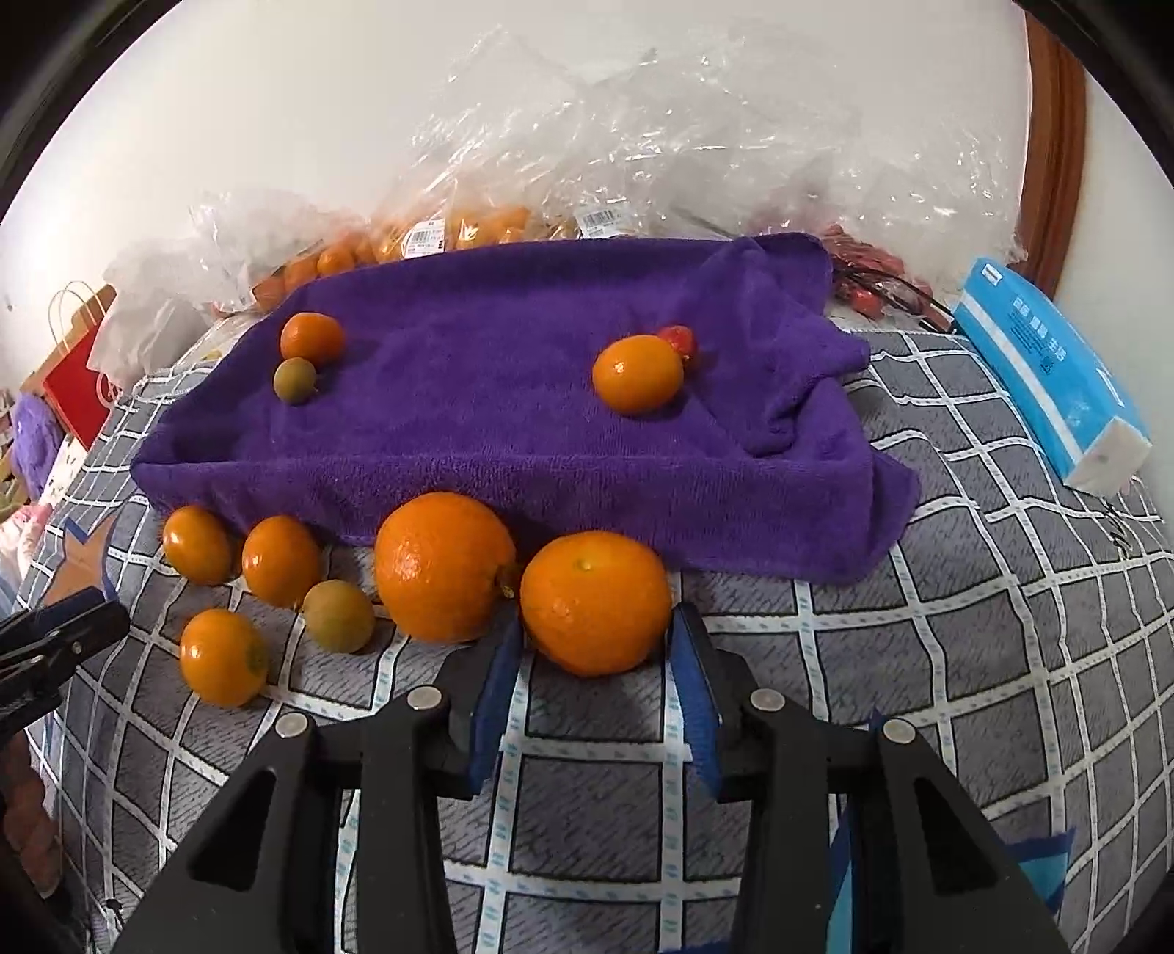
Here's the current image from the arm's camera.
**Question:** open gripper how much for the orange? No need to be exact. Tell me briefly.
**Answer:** About 4 cm.

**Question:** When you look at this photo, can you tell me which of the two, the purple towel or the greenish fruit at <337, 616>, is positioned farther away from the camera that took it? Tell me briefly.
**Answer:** the purple towel

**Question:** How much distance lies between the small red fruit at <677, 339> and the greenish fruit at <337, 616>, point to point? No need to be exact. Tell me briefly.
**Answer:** roughly 17 cm

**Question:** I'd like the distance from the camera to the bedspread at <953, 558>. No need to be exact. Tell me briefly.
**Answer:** It's roughly 13 cm from the lens.

